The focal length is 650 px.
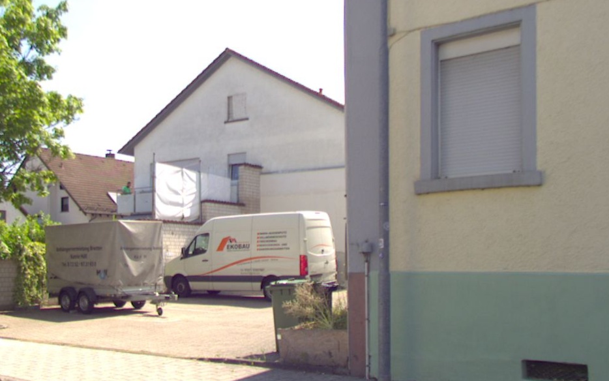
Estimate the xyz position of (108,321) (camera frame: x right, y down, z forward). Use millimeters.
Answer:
(-4652, 3029, 14820)

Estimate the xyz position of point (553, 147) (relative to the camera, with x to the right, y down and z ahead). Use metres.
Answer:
(2.40, -0.39, 6.94)

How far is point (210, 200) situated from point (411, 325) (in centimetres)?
1844

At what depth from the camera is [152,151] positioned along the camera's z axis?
101 ft

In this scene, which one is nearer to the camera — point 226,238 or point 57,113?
point 57,113

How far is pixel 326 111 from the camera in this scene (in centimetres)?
2674

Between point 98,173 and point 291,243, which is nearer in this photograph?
point 291,243

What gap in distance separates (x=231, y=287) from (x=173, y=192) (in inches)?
201

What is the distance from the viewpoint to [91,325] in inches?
555

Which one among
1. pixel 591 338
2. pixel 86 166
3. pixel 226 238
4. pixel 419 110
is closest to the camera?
pixel 591 338

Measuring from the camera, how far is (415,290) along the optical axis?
7.54 metres

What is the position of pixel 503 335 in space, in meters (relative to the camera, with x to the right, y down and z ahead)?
(2.00, 1.45, 6.99)

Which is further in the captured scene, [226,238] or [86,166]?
[86,166]

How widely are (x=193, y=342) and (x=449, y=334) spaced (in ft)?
18.3

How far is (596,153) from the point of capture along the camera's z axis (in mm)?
6770

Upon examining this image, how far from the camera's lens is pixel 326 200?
85.9ft

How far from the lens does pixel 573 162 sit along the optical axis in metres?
6.83

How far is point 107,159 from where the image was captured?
182 ft

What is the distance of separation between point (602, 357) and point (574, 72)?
266 cm

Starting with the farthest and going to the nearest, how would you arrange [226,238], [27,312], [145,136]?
1. [145,136]
2. [226,238]
3. [27,312]

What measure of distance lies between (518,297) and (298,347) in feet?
9.44

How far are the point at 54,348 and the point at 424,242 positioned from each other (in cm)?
673

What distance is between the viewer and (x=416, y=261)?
759cm
